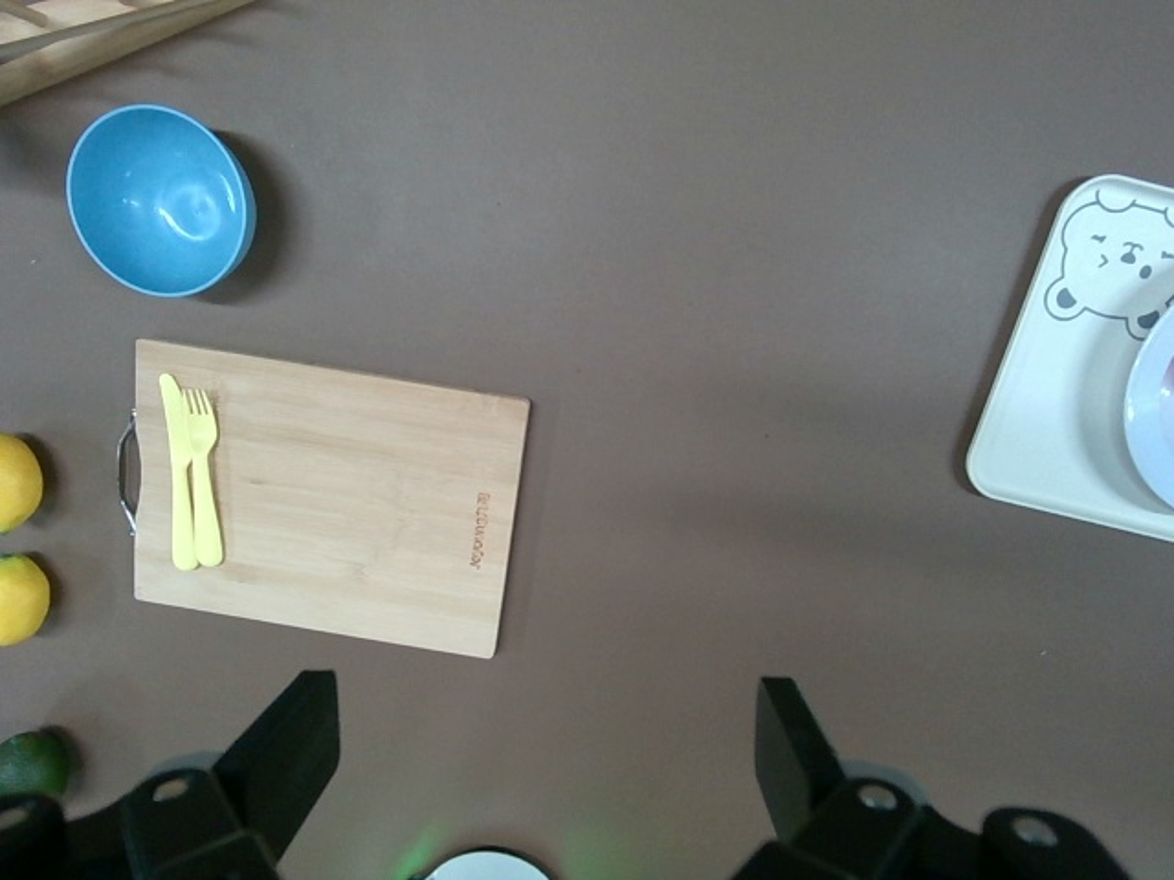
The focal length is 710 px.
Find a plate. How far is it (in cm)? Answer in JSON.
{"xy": [1140, 422], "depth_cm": 58.7}
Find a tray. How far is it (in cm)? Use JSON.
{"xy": [1050, 450], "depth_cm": 59.3}
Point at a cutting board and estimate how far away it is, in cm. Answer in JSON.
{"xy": [369, 486], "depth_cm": 60.8}
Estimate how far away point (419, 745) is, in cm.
67.4
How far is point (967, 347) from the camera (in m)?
0.582
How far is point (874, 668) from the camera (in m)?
0.643
